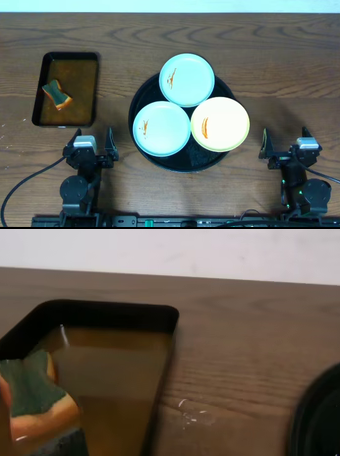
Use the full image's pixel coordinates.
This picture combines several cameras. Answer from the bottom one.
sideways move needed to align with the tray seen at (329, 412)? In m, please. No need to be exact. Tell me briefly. Estimate: 0.12 m right.
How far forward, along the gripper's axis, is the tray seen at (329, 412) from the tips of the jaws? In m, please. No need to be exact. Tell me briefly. The tray seen at (329, 412): 0.19 m.
